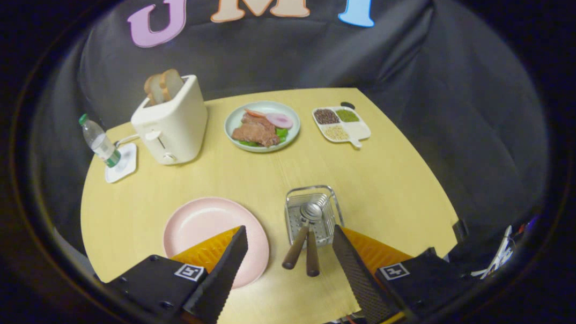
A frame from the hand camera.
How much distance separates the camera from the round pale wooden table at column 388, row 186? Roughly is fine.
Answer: About 396 mm
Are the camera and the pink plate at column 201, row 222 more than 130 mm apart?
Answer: Yes
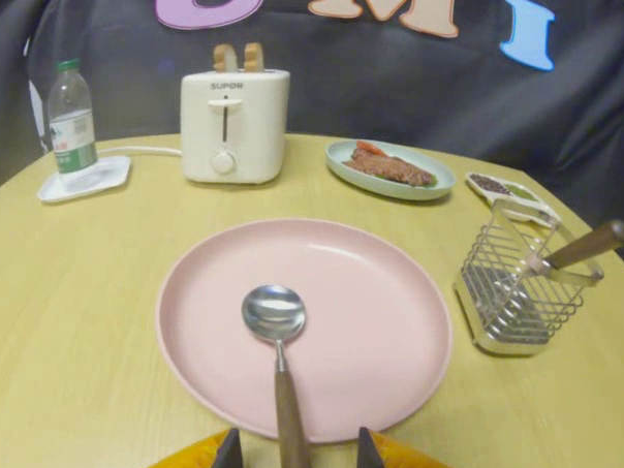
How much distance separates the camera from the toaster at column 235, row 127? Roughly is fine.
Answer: About 371 mm
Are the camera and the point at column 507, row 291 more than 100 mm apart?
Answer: Yes
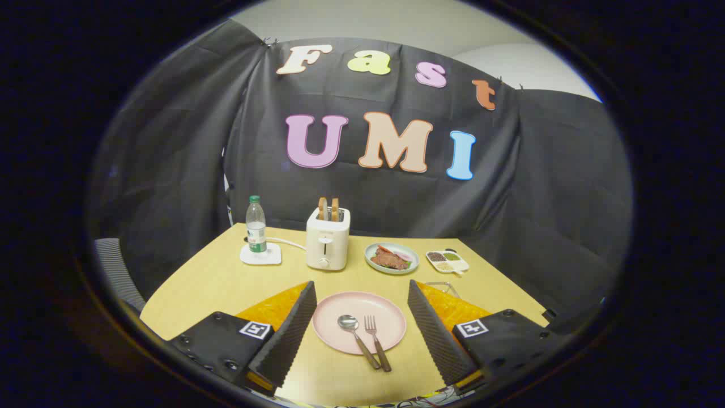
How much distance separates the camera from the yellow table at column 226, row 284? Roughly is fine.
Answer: About 357 mm
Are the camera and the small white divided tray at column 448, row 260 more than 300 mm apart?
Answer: Yes
